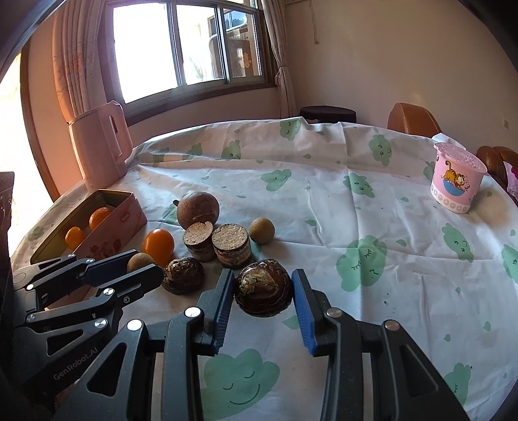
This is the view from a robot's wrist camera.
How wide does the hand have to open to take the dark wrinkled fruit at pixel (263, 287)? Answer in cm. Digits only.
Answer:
3.4
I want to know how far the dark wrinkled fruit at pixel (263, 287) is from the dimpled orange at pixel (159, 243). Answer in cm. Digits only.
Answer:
12.7
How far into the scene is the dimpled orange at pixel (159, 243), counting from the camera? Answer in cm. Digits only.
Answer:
17.9
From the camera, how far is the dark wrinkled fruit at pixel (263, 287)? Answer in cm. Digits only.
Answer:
10.7
